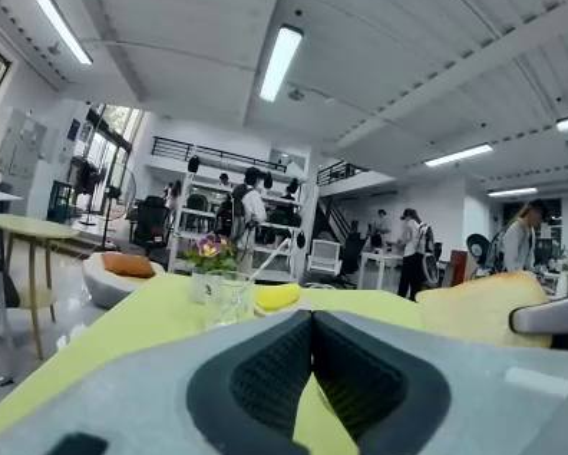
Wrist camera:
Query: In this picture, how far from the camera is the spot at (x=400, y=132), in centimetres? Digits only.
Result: 313.3
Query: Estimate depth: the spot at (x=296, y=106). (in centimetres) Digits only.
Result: 310.1
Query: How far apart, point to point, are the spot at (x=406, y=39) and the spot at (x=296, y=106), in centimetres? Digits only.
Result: 195.0
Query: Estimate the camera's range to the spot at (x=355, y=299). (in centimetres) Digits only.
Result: 64.1
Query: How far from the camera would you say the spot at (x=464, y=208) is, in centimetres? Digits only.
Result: 420.1
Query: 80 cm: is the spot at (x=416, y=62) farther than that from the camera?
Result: yep
